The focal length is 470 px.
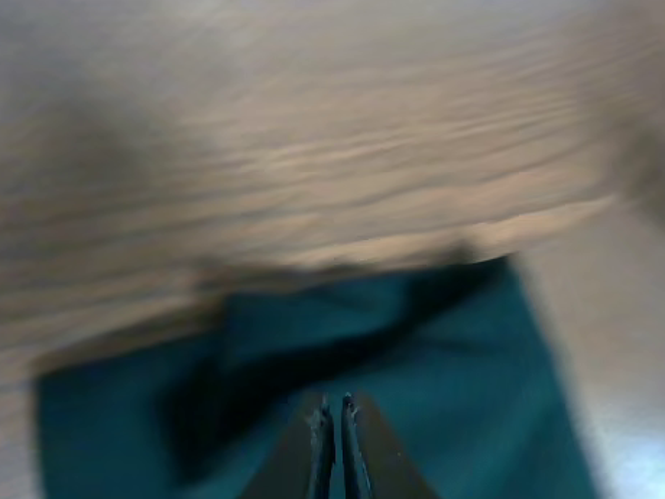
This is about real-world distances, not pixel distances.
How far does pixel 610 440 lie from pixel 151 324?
0.915ft

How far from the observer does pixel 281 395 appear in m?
0.188

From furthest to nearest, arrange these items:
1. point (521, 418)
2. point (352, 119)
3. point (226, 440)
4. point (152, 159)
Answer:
point (352, 119), point (521, 418), point (152, 159), point (226, 440)

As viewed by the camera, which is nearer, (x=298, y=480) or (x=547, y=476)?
(x=298, y=480)

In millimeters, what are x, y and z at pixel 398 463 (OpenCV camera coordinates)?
(9, 30, 66)

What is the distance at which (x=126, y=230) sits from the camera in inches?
7.90

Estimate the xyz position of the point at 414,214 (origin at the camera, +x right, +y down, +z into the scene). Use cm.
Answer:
(4.6, -2.0, 26.6)

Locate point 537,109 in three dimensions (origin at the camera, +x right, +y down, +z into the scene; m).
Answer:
(0.147, -0.101, 0.334)

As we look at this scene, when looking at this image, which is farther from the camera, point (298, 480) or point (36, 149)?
point (36, 149)

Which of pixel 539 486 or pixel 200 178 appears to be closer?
pixel 200 178

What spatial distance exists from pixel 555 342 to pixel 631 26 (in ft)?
1.037

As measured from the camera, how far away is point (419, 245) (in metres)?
0.262

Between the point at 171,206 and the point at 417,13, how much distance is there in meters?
0.209

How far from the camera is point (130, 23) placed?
22.3 centimetres

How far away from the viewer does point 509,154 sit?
12.22 inches

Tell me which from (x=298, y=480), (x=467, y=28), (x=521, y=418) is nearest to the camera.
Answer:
(x=298, y=480)

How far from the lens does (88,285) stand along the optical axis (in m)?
0.190

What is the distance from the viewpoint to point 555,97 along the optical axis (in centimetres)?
34.6

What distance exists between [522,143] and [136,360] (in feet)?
0.893

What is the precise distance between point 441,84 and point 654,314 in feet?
0.742

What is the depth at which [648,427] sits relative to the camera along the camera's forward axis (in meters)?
0.304

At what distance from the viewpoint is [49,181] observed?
19.3cm

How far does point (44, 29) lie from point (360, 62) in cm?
16.0
